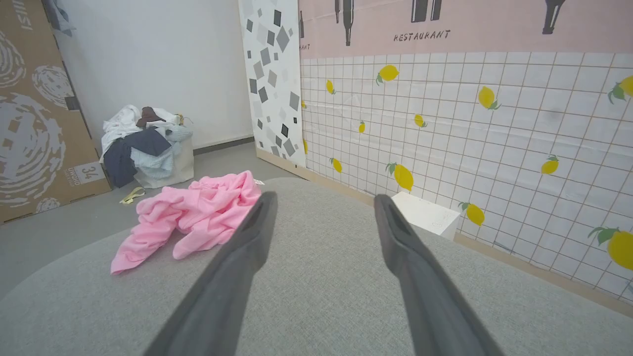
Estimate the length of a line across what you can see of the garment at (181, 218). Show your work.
Physical size: about 8.7 cm
Edge pixels: (174, 188), (191, 252)
Size in the image = sqrt((191 - 174)^2 + (252 - 188)^2) = 66 px
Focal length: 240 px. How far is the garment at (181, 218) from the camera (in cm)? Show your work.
Depth = focal length * physical size / size in the image = 240 * 8.7 / 66 = 31.6 cm
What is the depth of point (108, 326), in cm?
23.3
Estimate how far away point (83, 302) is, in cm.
26.0
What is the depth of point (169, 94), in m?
1.57
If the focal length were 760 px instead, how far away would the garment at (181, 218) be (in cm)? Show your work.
Depth = focal length * physical size / size in the image = 760 * 8.7 / 66 = 100.2 cm
